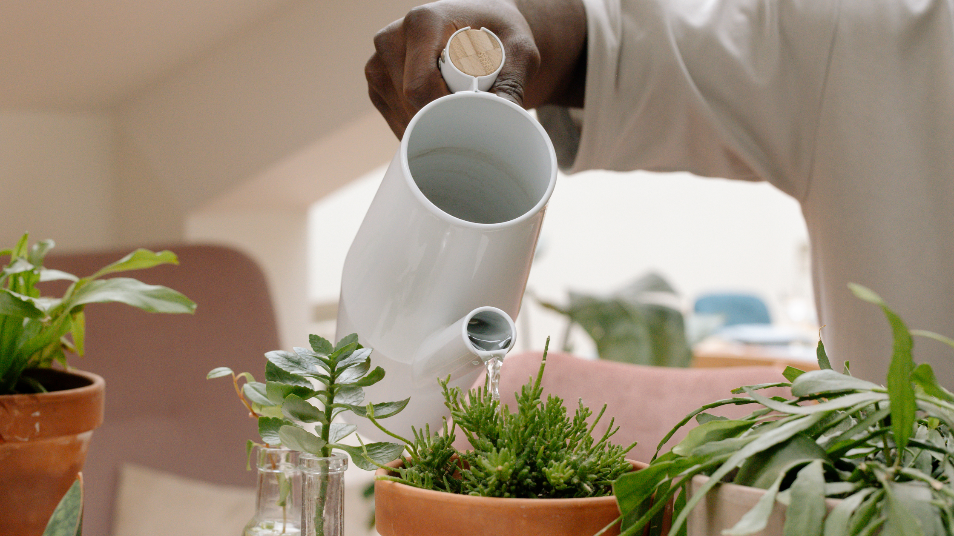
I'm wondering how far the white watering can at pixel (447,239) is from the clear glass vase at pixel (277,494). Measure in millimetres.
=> 208mm
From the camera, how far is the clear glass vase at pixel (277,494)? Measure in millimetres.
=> 733mm
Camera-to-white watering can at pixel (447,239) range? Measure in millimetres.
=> 702mm
